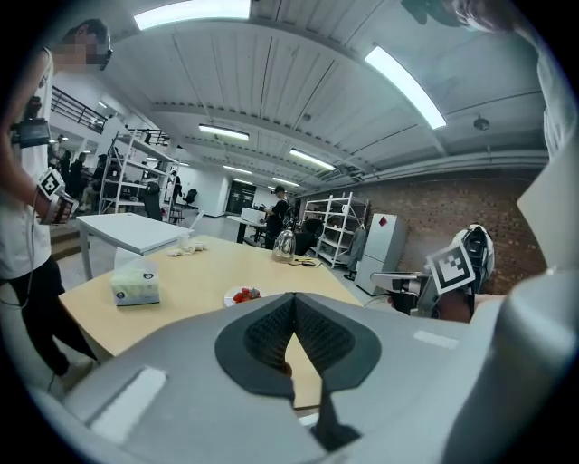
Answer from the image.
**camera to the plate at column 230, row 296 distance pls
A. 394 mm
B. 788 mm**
A

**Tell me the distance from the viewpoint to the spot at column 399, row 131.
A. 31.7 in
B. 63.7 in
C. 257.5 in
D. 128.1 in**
B

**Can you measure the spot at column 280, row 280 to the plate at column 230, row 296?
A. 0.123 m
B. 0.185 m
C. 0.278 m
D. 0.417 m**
C

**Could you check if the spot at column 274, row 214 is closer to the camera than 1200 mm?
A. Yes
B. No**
B

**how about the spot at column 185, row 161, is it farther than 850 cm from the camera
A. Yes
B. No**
B

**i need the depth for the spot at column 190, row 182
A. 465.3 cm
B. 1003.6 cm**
A

